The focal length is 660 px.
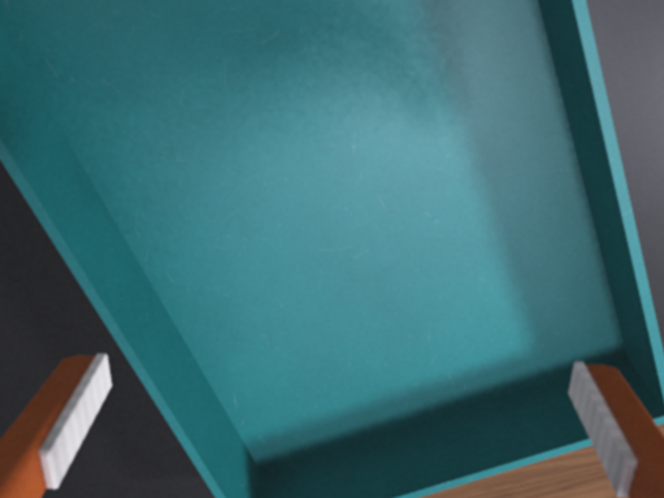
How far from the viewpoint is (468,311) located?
0.238m

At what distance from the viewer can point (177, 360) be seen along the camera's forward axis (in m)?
0.232

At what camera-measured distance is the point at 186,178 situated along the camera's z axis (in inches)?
8.48

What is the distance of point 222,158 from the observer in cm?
21.2

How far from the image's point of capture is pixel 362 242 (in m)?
0.226

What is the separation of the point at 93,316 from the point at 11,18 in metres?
0.104

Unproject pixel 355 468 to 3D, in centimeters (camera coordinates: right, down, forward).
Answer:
(0.9, 8.3, 25.3)

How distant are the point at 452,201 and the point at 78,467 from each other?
18.4 cm

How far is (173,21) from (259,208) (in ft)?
0.210

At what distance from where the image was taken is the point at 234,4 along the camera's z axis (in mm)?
191

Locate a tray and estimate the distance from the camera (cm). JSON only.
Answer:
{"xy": [311, 171], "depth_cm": 21.4}

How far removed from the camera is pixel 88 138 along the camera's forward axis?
0.209 metres

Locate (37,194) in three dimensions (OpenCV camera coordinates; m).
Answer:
(-0.081, -0.015, 0.184)

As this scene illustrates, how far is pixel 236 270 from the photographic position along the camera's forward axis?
23.0cm
